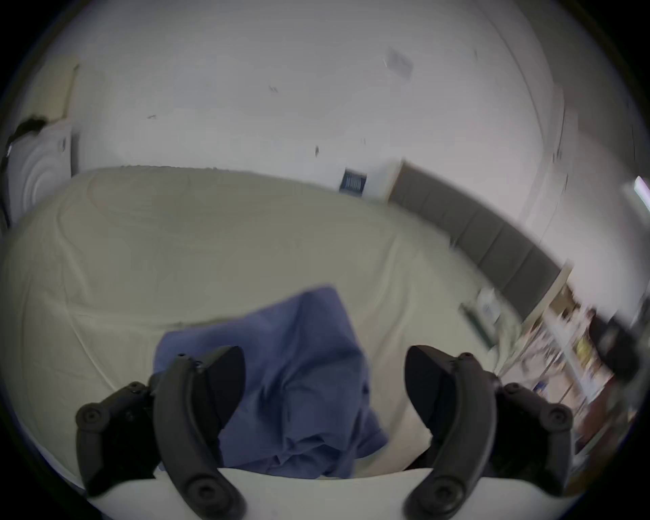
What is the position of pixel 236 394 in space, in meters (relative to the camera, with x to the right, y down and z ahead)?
(-0.041, 0.062, 0.069)

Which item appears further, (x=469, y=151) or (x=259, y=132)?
(x=469, y=151)

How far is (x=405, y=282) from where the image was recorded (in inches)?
18.01

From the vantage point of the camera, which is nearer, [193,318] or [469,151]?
[193,318]

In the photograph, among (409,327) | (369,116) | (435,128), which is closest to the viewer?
(409,327)

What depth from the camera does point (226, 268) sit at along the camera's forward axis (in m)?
0.303

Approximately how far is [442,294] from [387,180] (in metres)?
1.066

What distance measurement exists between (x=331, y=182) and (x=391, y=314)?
3.355ft

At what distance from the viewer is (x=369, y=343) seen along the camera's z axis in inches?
11.03

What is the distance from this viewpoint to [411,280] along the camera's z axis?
474 millimetres

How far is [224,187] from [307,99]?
683 millimetres

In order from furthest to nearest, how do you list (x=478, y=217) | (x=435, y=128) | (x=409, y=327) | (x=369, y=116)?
1. (x=435, y=128)
2. (x=369, y=116)
3. (x=478, y=217)
4. (x=409, y=327)

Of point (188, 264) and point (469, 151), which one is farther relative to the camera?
point (469, 151)

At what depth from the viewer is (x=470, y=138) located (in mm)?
1235

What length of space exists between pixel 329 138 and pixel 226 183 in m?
0.669

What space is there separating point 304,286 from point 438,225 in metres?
0.888

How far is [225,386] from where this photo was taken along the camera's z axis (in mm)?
64

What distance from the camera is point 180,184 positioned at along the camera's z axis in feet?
1.766

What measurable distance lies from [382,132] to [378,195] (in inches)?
18.25

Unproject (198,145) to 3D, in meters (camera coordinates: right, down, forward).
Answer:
(-0.662, -0.607, 0.744)

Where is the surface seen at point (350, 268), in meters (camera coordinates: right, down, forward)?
(0.058, 0.017, 0.429)

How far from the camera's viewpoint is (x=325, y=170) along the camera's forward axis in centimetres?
110.3

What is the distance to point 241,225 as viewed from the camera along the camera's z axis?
426 millimetres
